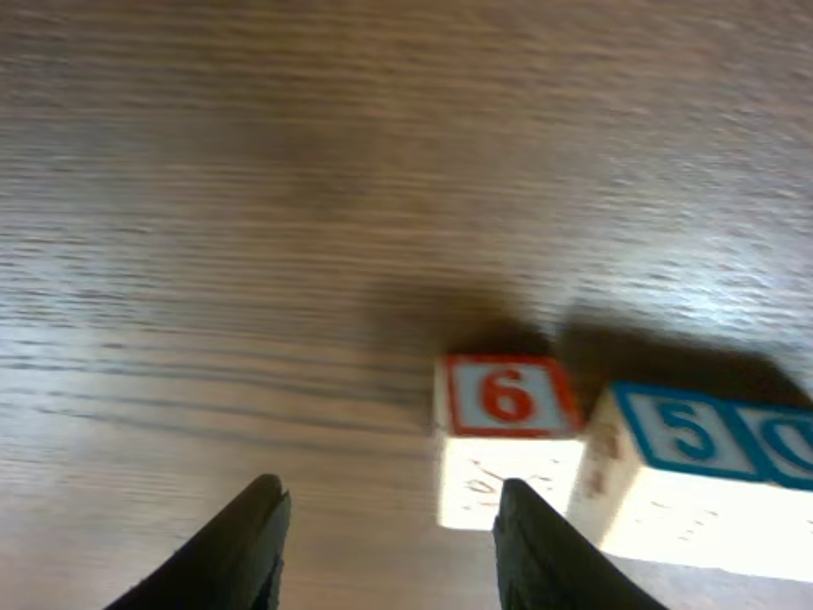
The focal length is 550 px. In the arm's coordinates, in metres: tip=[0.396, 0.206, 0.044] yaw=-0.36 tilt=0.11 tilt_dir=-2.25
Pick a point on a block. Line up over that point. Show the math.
Block: at (507, 414)
Spot straight below the gripper: (395, 340)
Error right in the picture ~ 0.025 m
Error up in the picture ~ -0.004 m
Picture right, in the arm's axes = (cos(yaw), sin(yaw)) = (cos(-0.36), sin(-0.36)) = (0.936, -0.352)
Picture up, in the arm's axes = (-sin(yaw), cos(yaw)) = (0.352, 0.936)
Move = error right * picture right + error up * picture up = 0.025 * (0.936, -0.352) + (-0.004) * (0.352, 0.936) = (0.022, -0.013) m
Goal = tip + move = (0.396, 0.206) + (0.022, -0.013) = (0.418, 0.193) m
Distance to move = sqrt(0.022**2 + (-0.013)**2) = 0.026 m
Lined up before moving (within 0.02 m)? 0.026 >= 0.02, so no
